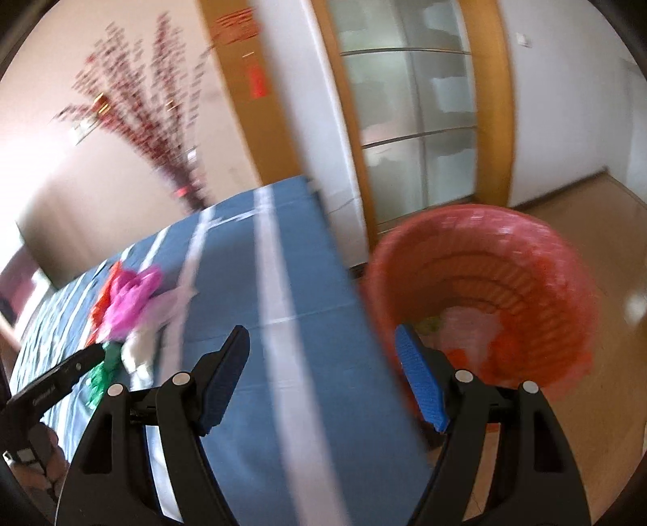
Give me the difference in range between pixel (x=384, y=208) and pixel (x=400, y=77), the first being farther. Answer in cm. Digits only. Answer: 47.9
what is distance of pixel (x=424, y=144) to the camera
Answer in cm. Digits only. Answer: 124.2
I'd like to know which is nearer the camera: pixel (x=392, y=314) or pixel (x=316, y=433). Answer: pixel (x=316, y=433)
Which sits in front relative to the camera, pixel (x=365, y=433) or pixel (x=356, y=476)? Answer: pixel (x=356, y=476)
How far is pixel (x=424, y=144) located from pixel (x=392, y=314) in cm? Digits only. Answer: 135.3
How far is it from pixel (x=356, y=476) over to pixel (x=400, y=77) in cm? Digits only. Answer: 144.2
